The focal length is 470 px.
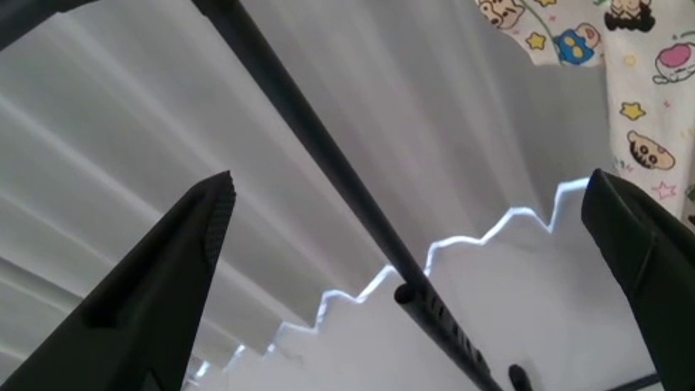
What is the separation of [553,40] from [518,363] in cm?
82.5

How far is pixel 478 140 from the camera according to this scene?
1.123 m

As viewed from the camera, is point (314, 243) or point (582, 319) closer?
point (582, 319)

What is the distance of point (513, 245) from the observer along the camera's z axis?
4.110ft

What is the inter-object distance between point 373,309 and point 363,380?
0.203 metres

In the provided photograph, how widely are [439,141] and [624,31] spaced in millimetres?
703

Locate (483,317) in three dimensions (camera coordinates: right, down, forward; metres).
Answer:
(0.356, 0.318, 1.175)

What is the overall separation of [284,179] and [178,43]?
385mm

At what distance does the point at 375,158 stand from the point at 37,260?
0.823m

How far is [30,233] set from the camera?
1.041 metres

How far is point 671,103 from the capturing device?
419 mm

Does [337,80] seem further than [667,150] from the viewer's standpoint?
Yes

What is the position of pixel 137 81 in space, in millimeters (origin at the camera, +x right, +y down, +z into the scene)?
(-394, -214, 890)

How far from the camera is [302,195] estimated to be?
1.156m

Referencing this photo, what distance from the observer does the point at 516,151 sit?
3.747 ft

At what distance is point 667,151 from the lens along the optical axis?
456 mm

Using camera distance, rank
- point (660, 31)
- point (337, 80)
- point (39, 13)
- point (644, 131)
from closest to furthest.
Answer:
1. point (39, 13)
2. point (660, 31)
3. point (644, 131)
4. point (337, 80)

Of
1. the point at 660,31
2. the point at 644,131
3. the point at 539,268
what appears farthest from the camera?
the point at 539,268

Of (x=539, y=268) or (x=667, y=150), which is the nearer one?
(x=667, y=150)

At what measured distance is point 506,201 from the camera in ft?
4.165

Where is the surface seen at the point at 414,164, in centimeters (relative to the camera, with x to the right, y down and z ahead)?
(17.1, -7.8, 115.2)

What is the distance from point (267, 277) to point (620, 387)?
0.886 meters

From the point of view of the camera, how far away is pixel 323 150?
334 mm
